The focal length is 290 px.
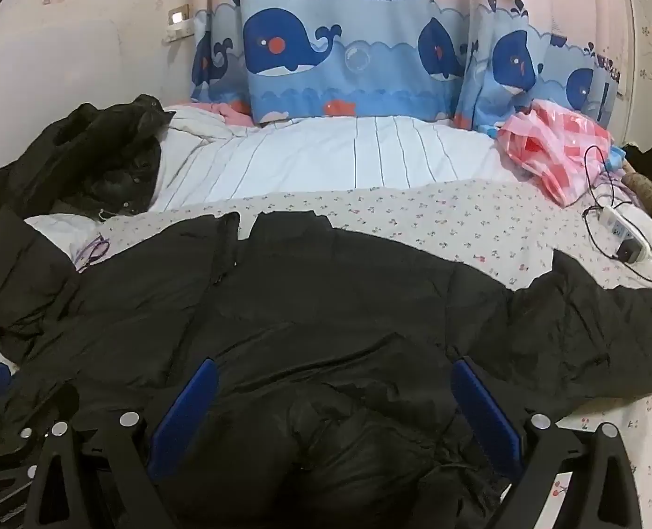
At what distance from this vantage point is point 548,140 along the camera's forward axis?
494 mm

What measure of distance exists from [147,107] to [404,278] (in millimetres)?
693

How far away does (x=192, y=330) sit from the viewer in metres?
0.259

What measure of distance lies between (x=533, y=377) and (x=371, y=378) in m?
0.127

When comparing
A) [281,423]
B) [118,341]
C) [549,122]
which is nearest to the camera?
[281,423]

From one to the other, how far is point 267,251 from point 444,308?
0.704 ft

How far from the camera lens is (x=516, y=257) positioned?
1.160 feet

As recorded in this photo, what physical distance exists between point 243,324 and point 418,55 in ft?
2.960

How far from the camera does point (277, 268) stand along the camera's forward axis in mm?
323

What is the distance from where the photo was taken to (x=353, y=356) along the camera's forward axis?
0.741 ft

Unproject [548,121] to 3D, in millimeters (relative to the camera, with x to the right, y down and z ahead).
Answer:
(647, -435, 582)

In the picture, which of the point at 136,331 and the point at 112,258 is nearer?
the point at 136,331

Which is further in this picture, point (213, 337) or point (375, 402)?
point (213, 337)

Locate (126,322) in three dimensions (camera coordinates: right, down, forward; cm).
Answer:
(-21.1, 5.8, 24.8)

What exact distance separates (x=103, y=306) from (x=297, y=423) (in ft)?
0.911

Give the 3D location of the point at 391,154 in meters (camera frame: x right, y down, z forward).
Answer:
(0.144, -0.246, 0.601)

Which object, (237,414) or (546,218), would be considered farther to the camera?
(546,218)

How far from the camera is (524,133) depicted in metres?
0.517

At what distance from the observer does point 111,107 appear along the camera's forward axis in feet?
1.417

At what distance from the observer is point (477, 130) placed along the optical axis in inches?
27.38

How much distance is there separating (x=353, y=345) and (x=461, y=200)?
364 millimetres

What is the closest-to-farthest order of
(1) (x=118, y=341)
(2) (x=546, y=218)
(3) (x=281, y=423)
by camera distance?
(3) (x=281, y=423), (1) (x=118, y=341), (2) (x=546, y=218)

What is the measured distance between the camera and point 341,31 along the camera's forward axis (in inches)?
25.62
